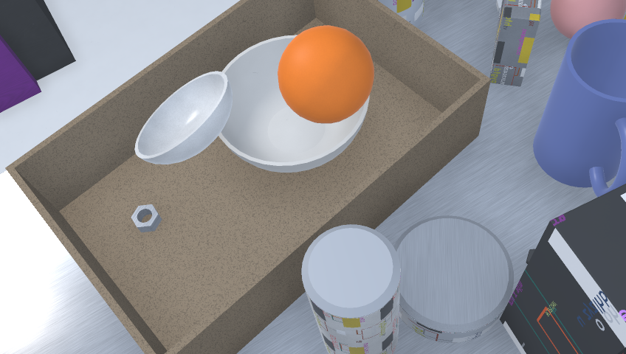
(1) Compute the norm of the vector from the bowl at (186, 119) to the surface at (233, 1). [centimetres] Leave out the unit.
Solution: 153.7
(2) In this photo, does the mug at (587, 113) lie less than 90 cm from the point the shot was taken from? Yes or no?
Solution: yes
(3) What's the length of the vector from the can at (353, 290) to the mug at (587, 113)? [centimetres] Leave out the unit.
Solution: 20.7
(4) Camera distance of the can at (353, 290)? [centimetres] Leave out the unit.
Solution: 32.7
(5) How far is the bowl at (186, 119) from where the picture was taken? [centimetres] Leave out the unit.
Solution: 50.1
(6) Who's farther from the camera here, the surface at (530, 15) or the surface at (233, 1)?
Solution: surface at (233, 1)
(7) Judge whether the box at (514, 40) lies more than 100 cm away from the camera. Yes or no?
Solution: no
